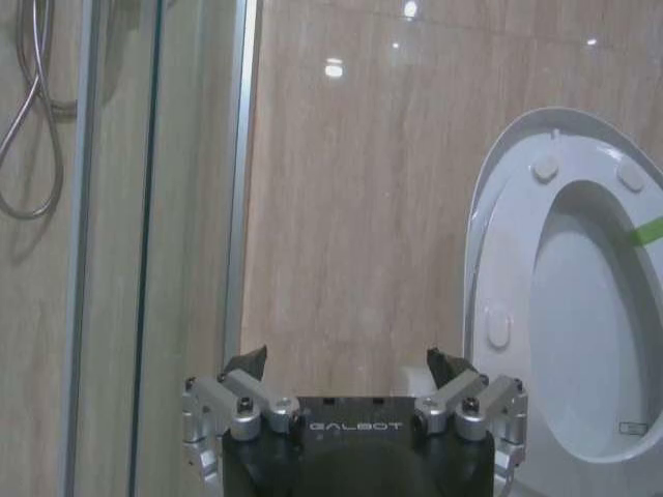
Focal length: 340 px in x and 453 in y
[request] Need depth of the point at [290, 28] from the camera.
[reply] approx. 81.8 centimetres
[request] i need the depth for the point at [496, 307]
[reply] approx. 47.4 centimetres
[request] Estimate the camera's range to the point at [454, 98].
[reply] approx. 81.5 centimetres
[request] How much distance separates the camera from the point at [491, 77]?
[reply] approx. 81.8 centimetres
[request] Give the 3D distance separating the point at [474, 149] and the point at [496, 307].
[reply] approx. 43.3 centimetres
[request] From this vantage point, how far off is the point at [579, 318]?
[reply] approx. 52.4 centimetres
